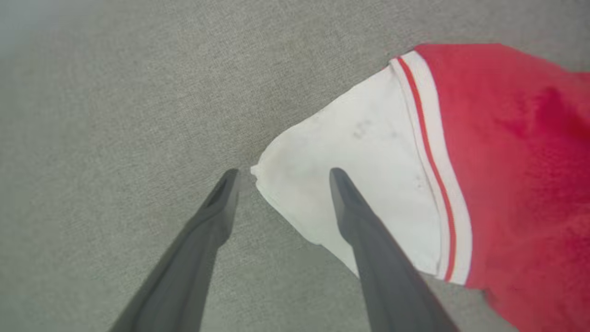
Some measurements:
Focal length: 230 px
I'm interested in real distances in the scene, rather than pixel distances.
Could you work out the distance between the point at (447, 269) and the point at (285, 311)? Round it. Spell it out.
Eleven centimetres.

If you measured straight from the point at (394, 224) to the point at (79, 185) with a ruler, what would you get? Round it. Spell it out.
Twenty-four centimetres.

Estimate depth: the point at (76, 110). Round it. Spell it out.
Eighteen centimetres.

